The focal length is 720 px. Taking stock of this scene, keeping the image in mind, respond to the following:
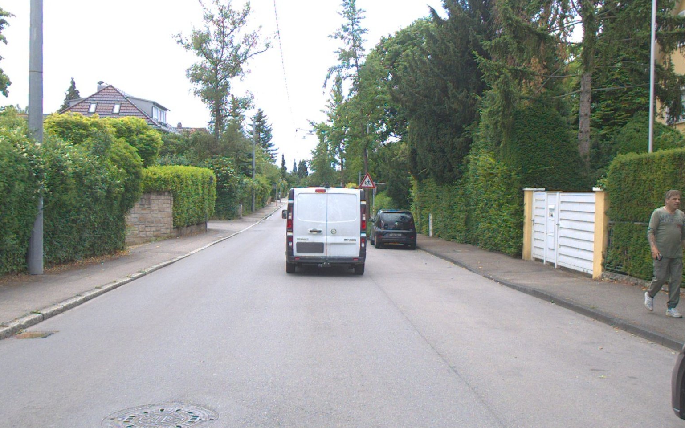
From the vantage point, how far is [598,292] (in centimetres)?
1277

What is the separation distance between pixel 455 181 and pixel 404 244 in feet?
10.8

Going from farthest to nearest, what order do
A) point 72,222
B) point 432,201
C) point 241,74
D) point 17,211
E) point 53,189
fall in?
1. point 241,74
2. point 432,201
3. point 72,222
4. point 53,189
5. point 17,211

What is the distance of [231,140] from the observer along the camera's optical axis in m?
58.1

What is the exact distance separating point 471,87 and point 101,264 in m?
17.1

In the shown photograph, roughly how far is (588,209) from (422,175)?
813 inches

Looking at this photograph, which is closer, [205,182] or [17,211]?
[17,211]

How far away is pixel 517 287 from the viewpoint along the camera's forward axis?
14822 millimetres

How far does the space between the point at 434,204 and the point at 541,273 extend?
18.2 meters

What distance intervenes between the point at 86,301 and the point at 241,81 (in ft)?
160

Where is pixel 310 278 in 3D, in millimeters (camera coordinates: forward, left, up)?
(15119, 679, -1294)

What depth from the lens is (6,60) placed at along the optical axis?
61.4 ft

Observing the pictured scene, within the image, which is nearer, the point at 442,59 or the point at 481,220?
the point at 481,220

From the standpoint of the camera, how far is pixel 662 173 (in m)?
13.0

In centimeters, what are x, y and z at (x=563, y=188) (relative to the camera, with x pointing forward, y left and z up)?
(2120, -647, 71)

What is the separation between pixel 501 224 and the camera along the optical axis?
23.0 meters

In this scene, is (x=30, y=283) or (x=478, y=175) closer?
(x=30, y=283)

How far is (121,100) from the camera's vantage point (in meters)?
64.7

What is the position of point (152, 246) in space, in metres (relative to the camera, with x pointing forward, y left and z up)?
(24.89, 6.62, -1.09)

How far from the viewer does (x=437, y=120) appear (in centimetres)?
2941

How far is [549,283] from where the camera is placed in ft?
47.7

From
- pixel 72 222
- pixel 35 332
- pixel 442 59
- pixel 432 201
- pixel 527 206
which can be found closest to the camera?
pixel 35 332

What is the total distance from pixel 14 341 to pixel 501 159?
1702 cm
